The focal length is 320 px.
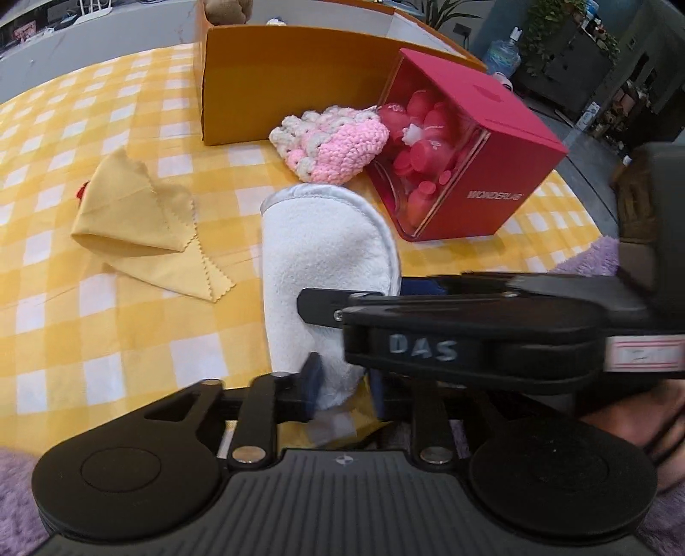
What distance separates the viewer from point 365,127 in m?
0.218

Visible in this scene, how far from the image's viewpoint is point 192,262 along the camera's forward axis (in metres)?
0.190

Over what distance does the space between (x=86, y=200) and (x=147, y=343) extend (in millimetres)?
97

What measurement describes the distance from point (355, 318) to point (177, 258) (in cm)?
14.4

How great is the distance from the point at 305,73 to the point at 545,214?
33.0 cm

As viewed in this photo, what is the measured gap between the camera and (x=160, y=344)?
16.1cm

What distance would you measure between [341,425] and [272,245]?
109mm

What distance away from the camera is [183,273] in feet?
0.606

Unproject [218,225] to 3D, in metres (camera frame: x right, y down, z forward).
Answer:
(-0.087, -0.042, 0.210)

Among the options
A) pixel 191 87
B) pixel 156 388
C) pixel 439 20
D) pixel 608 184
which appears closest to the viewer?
pixel 156 388

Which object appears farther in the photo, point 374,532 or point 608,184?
point 608,184

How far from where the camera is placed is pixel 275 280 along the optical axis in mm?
173

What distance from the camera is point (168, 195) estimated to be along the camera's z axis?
195mm

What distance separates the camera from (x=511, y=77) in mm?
2032

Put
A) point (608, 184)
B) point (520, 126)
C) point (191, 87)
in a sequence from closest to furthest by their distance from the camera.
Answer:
point (520, 126)
point (191, 87)
point (608, 184)

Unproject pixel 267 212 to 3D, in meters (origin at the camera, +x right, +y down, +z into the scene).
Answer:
(-0.046, -0.044, 0.188)

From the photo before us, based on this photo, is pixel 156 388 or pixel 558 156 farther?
pixel 558 156

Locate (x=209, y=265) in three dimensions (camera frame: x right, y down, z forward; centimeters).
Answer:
(-8.5, -1.2, 19.3)

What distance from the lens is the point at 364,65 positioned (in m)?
0.231

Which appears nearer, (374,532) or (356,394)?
(374,532)

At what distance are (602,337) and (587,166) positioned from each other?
260.5cm

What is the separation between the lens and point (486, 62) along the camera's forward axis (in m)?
1.867

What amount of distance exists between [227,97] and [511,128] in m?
0.213
